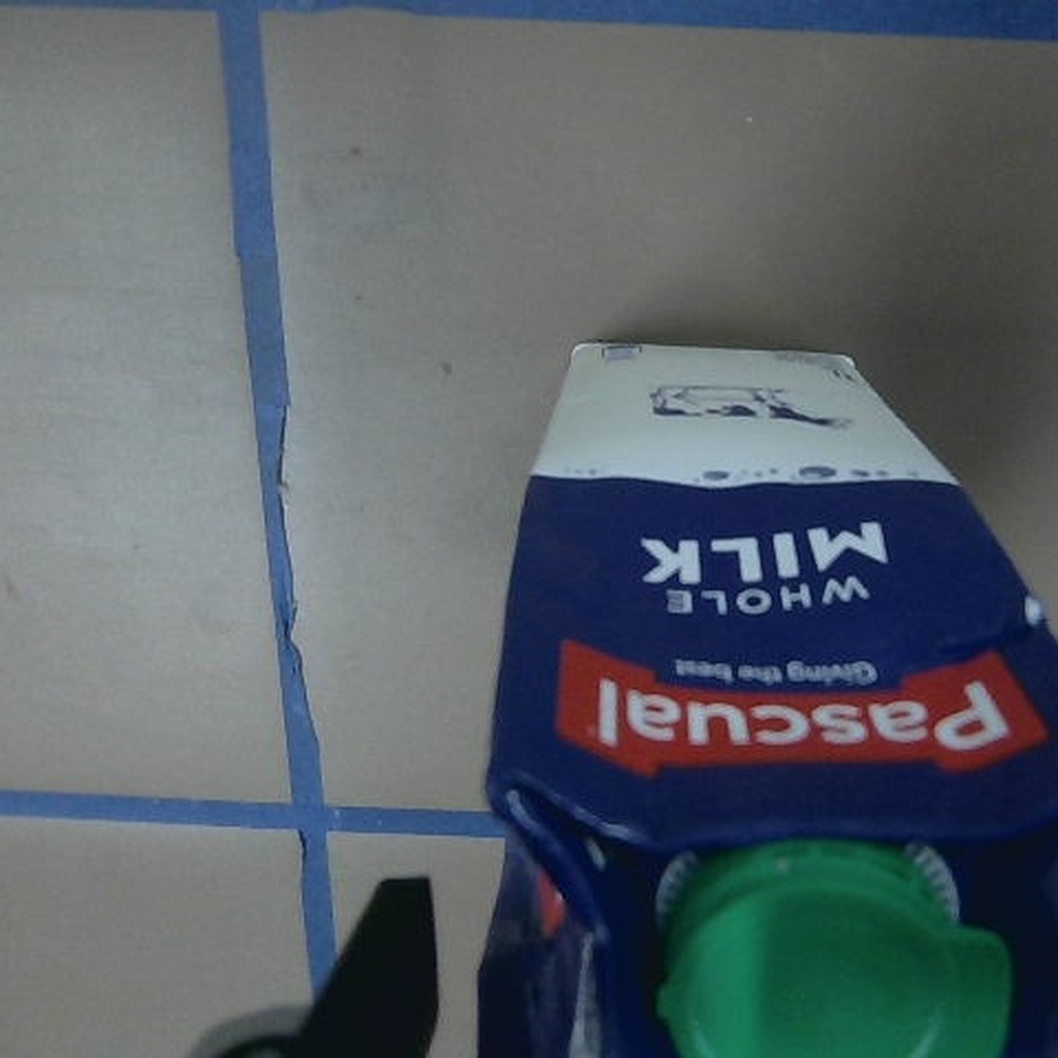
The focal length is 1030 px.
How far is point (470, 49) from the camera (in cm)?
24.6
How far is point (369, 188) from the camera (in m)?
0.258
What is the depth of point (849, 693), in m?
0.127
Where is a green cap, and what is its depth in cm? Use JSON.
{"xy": [814, 970], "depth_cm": 10.2}
